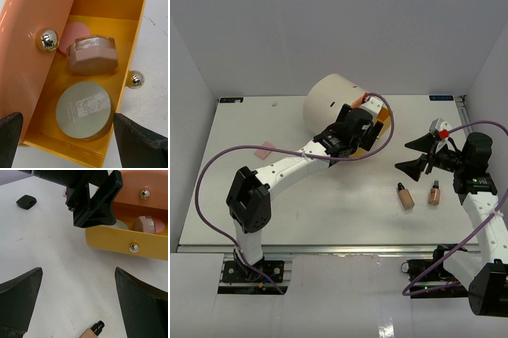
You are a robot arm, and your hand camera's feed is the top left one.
Q1. So if I just push forward from here, do I pass within 25 mm of the beige round compact at (84, 109)?
A1. No.

Q2. Tell me the along-axis distance from the gripper's tips to the pink faceted compact at (92, 54). (in mm)
A2. 83 mm.

Q3. does the gripper's pointing line pass within 50 mm of the pink faceted compact at (92, 54)
A3. Yes.

Q4. Still short of the beige round compact at (84, 109) after the jaws advance 87 mm straight ahead?
A4. No.

